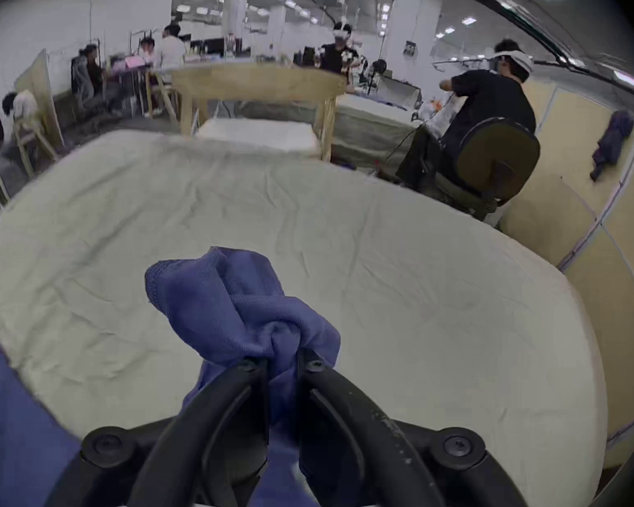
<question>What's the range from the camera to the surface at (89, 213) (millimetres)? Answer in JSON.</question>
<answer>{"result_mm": 313}</answer>
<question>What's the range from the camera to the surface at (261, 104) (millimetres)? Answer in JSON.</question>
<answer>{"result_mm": 1303}</answer>
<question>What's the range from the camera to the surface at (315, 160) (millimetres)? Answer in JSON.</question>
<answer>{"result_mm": 591}</answer>
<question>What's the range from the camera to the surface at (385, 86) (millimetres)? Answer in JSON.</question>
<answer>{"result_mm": 4332}</answer>
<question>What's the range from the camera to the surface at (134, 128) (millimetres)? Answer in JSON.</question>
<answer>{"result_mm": 1841}</answer>
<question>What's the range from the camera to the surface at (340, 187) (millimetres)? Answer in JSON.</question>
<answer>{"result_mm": 514}</answer>
